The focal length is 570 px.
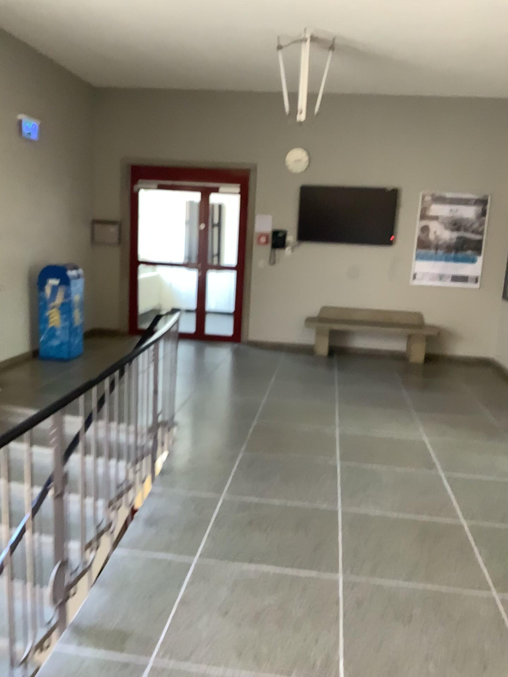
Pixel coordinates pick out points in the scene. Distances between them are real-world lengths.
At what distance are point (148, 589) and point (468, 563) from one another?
153 cm

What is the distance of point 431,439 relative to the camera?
174 inches

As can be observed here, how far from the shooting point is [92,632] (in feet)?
7.17

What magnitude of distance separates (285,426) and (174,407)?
1000 mm

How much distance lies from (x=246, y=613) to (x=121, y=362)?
1.42 metres

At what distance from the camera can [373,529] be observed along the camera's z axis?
3053 mm

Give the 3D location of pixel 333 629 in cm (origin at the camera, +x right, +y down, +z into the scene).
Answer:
(32, 119, 226)

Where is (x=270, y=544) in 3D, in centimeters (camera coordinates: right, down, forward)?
(8, 107, 285)

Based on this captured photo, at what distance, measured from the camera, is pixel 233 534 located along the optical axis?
2.94 meters

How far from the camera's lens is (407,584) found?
8.44 ft

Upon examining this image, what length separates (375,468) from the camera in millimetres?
3846

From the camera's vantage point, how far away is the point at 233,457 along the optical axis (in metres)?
3.94

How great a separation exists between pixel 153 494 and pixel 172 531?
0.47 meters

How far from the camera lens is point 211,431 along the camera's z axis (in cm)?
443

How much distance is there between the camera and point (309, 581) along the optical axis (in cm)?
256

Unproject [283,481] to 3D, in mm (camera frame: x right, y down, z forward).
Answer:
(190, 950, 3590)
